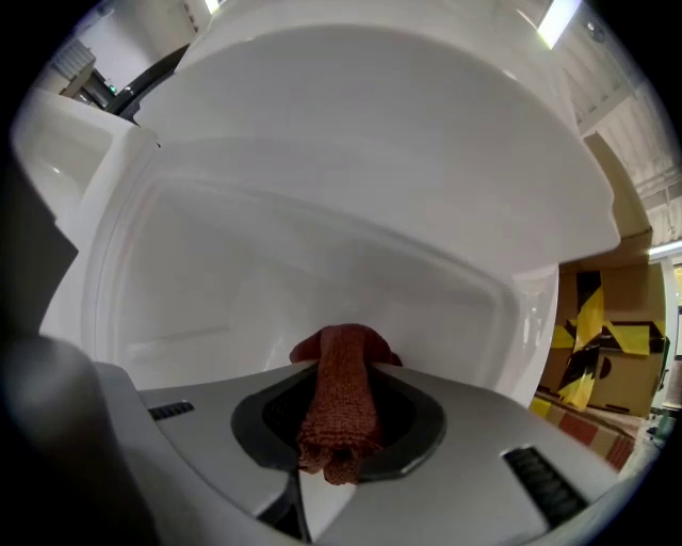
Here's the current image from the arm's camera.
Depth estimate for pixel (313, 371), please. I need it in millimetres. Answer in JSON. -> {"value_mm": 81}
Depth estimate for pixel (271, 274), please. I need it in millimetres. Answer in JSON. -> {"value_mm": 203}
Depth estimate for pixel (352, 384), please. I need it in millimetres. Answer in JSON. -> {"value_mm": 74}
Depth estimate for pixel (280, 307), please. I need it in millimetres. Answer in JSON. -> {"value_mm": 203}
